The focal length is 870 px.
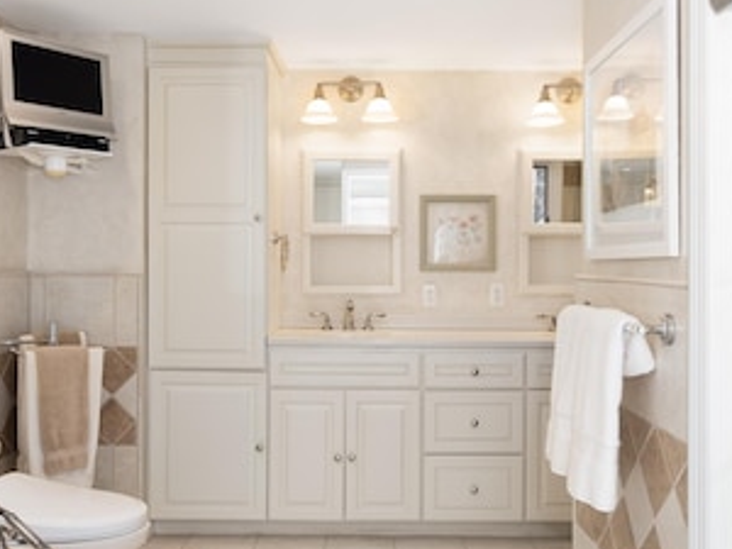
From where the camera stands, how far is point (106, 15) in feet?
11.9

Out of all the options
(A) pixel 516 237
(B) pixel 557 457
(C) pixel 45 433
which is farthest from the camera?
(A) pixel 516 237

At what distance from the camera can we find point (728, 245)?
1683 mm

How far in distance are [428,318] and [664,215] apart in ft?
8.50

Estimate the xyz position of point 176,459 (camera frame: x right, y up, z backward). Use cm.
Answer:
(-86, -84, -385)

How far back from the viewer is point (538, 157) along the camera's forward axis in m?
4.42

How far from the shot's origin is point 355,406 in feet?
12.8

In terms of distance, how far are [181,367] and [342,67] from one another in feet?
5.55

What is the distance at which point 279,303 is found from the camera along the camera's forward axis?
4268 millimetres

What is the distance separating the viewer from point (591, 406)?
79.0 inches

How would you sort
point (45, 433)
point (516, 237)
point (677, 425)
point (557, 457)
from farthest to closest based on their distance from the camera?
point (516, 237), point (45, 433), point (557, 457), point (677, 425)

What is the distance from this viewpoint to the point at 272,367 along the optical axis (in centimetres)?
389

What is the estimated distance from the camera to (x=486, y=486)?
12.7ft

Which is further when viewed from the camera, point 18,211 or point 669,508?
point 18,211

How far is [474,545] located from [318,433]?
0.87 m

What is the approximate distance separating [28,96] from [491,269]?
229cm

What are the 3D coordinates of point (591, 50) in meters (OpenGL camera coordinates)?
(0.64, 0.62, -2.54)

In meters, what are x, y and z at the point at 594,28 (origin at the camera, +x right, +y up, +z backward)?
(0.64, 0.68, -2.53)

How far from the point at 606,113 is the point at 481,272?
83.0 inches

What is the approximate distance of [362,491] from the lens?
387cm

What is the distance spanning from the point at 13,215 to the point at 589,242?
2439mm

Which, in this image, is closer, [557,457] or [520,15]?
[557,457]

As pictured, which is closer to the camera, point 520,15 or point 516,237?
point 520,15
